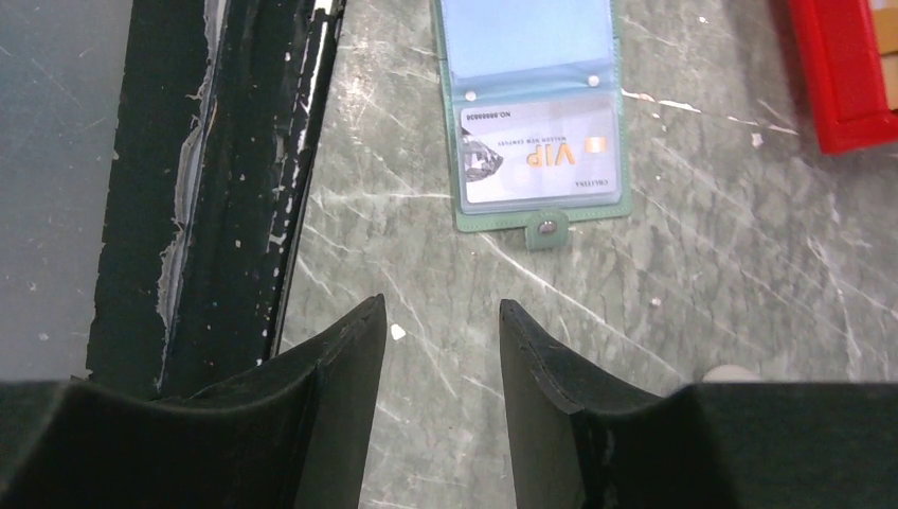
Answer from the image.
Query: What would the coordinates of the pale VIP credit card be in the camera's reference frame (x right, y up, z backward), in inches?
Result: (1.8, 2.4, -10.4)
